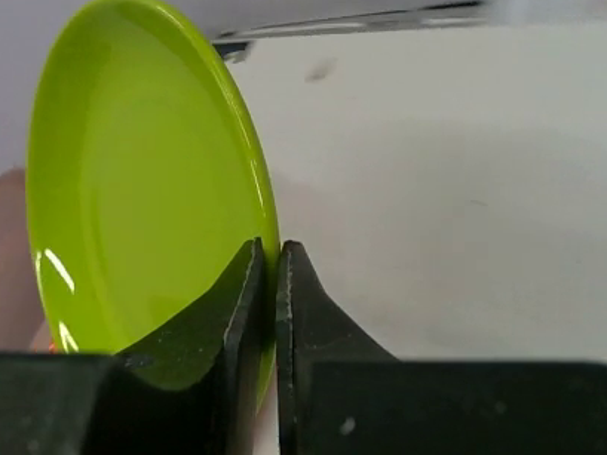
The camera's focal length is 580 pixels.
Looking at this photo, is the surface at <126, 307> or the surface at <561, 21> farther from where the picture was taken? Answer: surface at <561, 21>
The surface at <569, 48> — depth (m)? Leave out the unit. Answer: 0.443
For this photo, is the surface at <309, 337> or the surface at <285, 165> closer to the camera? Answer: surface at <309, 337>
